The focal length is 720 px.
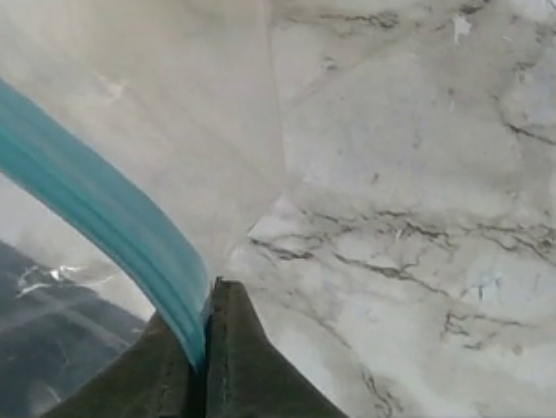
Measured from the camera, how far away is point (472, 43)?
9.91 inches

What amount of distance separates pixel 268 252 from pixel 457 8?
127mm

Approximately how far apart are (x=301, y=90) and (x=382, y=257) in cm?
7.4

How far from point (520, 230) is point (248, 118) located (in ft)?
0.384

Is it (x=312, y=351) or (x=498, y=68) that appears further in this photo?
(x=312, y=351)

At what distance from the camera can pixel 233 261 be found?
1.062ft

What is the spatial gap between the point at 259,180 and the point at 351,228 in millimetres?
45

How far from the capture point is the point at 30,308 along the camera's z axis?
1.311 ft

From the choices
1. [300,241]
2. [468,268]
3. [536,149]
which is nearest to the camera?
[536,149]

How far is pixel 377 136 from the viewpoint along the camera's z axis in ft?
0.910

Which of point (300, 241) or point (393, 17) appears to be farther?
point (300, 241)

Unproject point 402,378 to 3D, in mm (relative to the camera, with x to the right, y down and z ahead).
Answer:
(50, 69, 295)

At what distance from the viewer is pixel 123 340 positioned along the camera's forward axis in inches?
14.73

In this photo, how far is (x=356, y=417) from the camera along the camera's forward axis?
0.310 metres

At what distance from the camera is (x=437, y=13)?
255 mm

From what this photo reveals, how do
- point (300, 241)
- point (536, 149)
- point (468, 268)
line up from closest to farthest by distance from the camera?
point (536, 149), point (468, 268), point (300, 241)

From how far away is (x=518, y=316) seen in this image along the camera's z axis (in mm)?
265

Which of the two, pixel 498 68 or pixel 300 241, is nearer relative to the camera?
pixel 498 68

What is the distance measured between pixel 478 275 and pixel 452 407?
0.186ft

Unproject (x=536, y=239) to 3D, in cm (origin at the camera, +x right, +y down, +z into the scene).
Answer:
(9.0, 1.1, 25.6)

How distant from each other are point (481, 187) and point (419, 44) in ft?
0.184

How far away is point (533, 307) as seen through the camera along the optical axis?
262 millimetres

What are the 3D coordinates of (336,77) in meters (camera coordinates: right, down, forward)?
(0.022, -0.051, 0.280)
